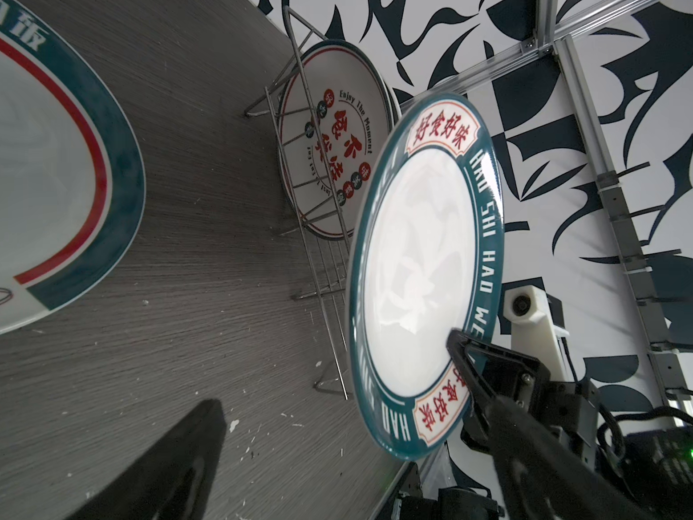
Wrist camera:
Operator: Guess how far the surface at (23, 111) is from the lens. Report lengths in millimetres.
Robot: 197
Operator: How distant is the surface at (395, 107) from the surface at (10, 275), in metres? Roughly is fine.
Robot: 0.29
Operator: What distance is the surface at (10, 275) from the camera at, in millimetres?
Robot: 174
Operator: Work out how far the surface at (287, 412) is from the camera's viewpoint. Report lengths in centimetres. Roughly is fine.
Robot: 34
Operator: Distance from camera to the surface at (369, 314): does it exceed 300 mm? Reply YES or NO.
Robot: NO.
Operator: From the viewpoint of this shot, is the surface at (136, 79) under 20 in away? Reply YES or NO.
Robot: YES.
